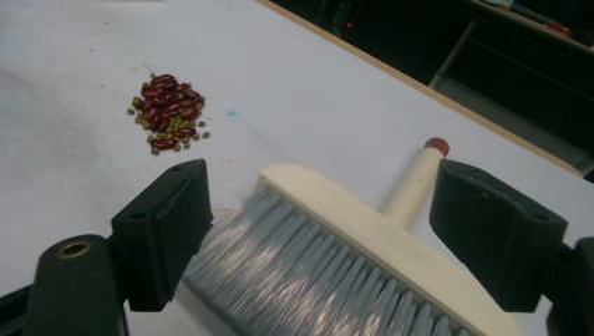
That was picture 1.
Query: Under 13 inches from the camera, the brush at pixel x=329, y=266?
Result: yes
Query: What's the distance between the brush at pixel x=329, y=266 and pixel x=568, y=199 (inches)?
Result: 12.4
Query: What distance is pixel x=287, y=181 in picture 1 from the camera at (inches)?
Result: 7.2
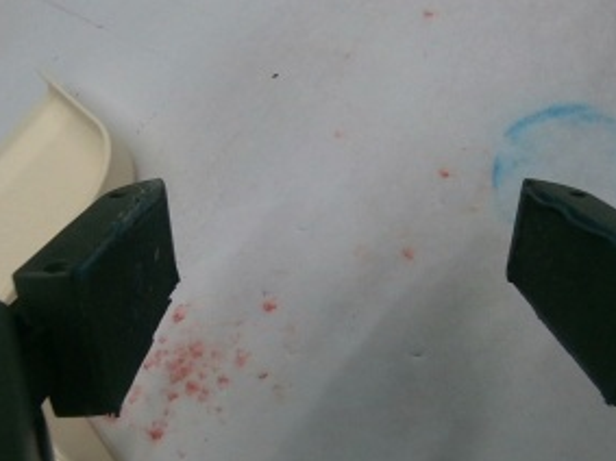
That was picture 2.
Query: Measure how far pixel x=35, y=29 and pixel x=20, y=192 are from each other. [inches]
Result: 4.7
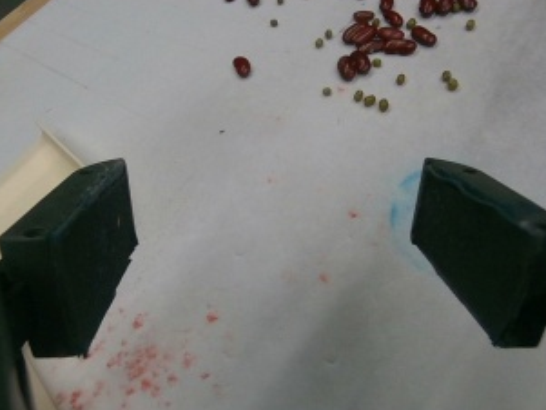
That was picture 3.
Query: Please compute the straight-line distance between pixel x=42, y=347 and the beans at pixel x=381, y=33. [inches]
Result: 8.0
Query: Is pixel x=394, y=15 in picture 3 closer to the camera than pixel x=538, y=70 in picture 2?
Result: no
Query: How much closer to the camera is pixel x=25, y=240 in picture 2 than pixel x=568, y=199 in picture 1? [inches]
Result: 4.7
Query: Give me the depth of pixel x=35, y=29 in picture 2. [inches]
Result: 10.8
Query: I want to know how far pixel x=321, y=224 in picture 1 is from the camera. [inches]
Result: 6.7
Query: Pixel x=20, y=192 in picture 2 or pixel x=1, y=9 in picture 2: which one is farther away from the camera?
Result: pixel x=1, y=9 in picture 2
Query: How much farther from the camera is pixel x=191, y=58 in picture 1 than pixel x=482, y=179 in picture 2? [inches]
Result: 6.4
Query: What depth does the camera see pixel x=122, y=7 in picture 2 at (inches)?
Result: 10.0
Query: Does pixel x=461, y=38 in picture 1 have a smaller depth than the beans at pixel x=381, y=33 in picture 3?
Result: no
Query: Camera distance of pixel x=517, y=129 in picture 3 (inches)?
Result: 6.4
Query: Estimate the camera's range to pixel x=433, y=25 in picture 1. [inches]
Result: 59.9
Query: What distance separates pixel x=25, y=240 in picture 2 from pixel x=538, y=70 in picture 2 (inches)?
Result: 8.1
